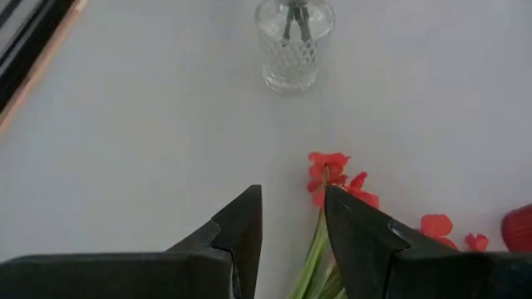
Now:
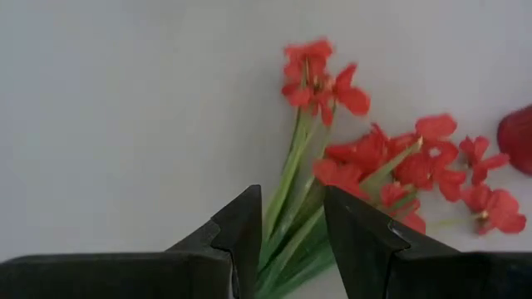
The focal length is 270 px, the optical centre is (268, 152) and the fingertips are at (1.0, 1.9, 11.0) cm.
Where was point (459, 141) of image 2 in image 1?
[462, 237]
